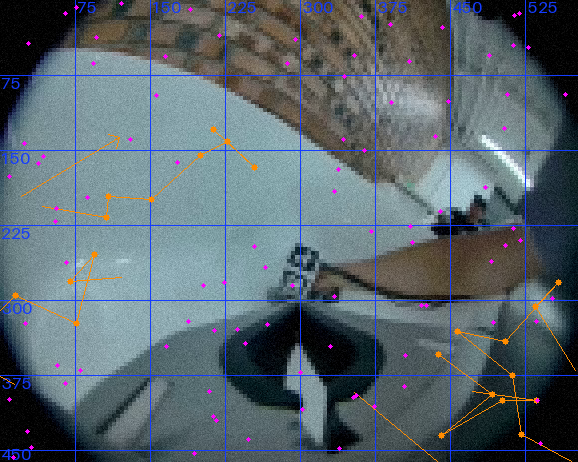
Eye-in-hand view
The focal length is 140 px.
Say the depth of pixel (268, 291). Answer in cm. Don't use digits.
Thirty-nine centimetres
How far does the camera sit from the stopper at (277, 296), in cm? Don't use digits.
Thirty-seven centimetres
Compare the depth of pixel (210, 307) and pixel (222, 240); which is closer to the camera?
Pixel (210, 307)
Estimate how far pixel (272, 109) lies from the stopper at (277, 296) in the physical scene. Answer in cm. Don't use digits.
Fifty-two centimetres
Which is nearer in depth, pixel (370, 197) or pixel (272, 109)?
Pixel (272, 109)
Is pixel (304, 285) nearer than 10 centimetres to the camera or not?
No
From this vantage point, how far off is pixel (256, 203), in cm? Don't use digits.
Forty centimetres
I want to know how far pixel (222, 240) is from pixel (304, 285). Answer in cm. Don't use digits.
Twenty-seven centimetres
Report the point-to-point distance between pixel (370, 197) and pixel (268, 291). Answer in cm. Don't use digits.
Forty-five centimetres
